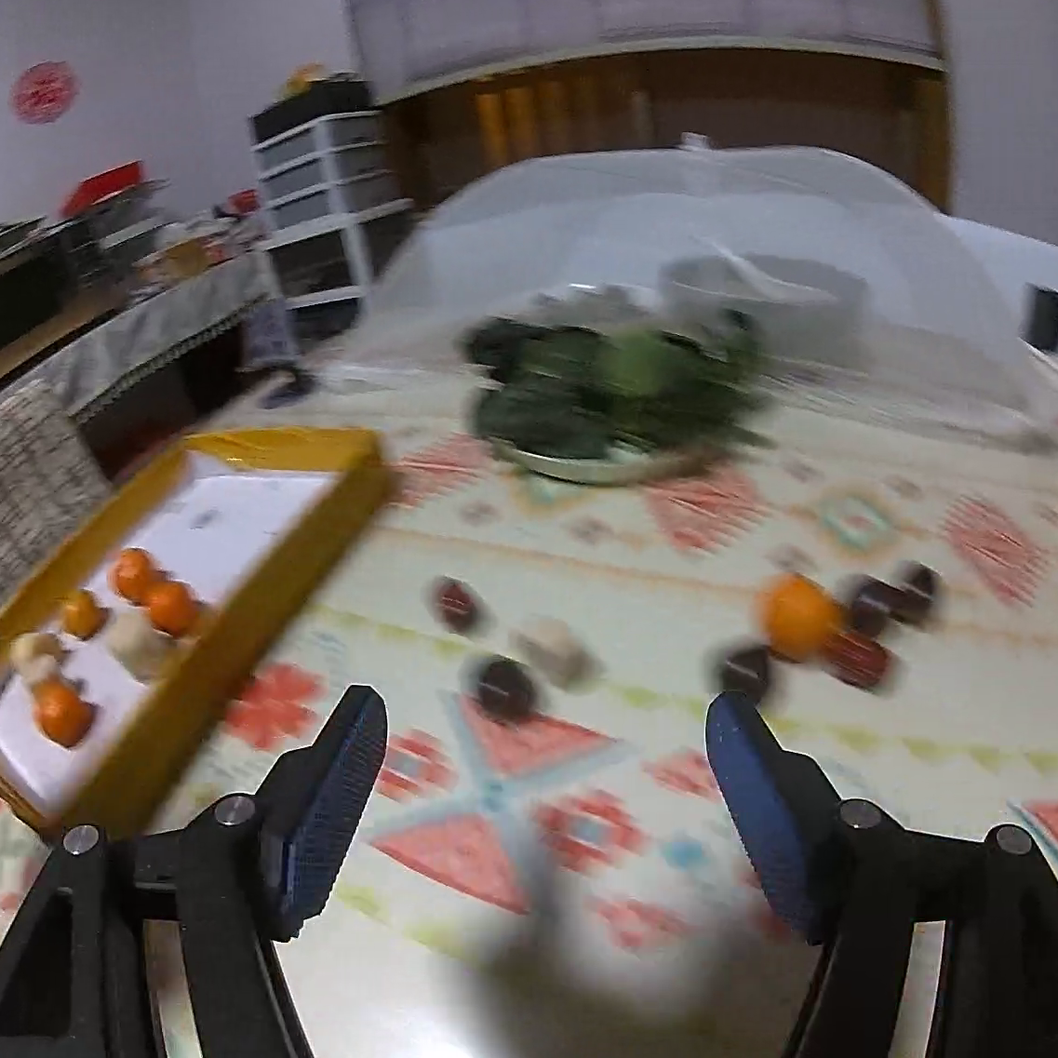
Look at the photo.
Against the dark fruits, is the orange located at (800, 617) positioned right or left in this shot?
Right.

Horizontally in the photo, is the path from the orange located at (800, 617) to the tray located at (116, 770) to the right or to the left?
Left.

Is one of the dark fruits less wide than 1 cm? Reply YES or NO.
NO.

